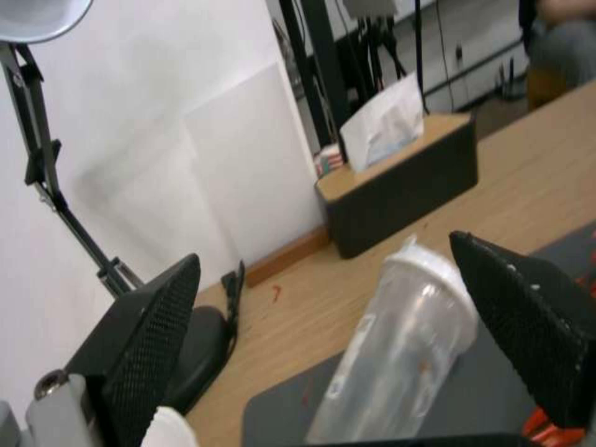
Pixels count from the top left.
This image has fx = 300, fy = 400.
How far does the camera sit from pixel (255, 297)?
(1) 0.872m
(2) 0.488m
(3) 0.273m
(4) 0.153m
2
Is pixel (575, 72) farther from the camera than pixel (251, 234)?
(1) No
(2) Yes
2
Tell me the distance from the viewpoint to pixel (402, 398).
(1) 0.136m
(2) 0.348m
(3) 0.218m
3
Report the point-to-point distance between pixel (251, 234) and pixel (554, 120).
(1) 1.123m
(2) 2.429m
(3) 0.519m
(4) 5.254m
3
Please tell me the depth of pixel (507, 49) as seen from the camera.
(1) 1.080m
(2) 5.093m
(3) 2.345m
3
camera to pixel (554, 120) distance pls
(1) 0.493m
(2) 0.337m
1
